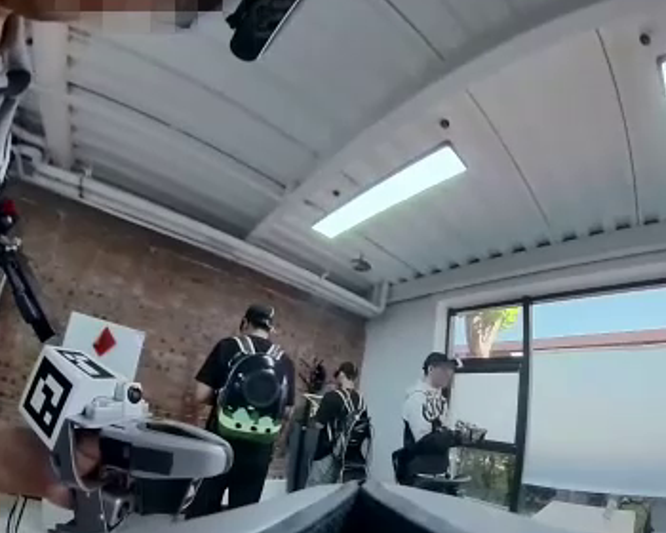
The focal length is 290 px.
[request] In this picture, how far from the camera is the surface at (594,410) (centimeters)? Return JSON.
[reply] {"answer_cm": 163}
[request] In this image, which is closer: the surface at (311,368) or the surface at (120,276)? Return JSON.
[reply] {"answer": "surface at (120,276)"}
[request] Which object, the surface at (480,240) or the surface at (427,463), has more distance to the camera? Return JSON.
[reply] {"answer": "surface at (480,240)"}
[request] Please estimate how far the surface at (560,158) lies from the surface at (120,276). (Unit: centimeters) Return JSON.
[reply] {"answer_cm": 338}
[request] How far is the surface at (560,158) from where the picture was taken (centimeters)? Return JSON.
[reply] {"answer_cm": 153}
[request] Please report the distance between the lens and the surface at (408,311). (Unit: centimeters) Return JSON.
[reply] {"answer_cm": 335}
